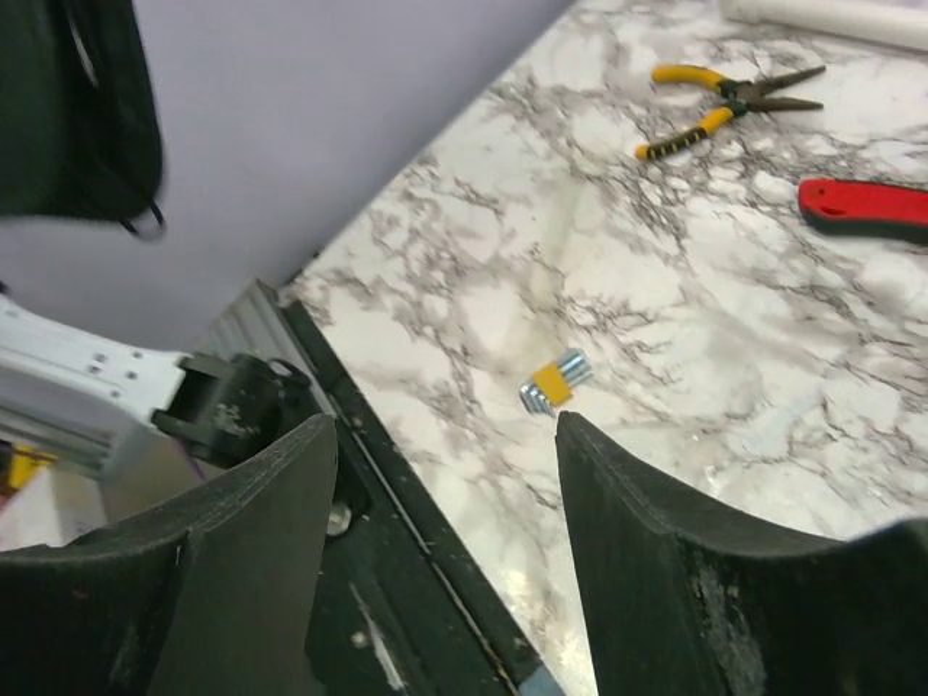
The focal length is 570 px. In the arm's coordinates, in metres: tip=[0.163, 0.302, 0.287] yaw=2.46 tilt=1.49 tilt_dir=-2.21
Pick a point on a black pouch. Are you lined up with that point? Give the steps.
Black pouch: at (81, 158)
Going straight down, the gripper lands at: (666, 604)
Gap right in the image ≈ -0.049 m
Gap up in the image ≈ 0.044 m
Image right, in the arm's axes = (cos(yaw), sin(yaw)) = (cos(2.46), sin(2.46)) = (-0.777, 0.630)
Image up, in the arm's axes = (-sin(yaw), cos(yaw)) = (-0.630, -0.777)
Move = gap right * image right + gap up * image up = -0.049 * (-0.777, 0.630) + 0.044 * (-0.630, -0.777) = (0.010, -0.065) m
Goal = tip + move = (0.163, 0.302) + (0.010, -0.065) = (0.173, 0.237) m
Length of the move = sqrt(0.010^2 + (-0.065)^2) = 0.066 m
Lined up (within 0.02 m)? 0.066 >= 0.02, so no
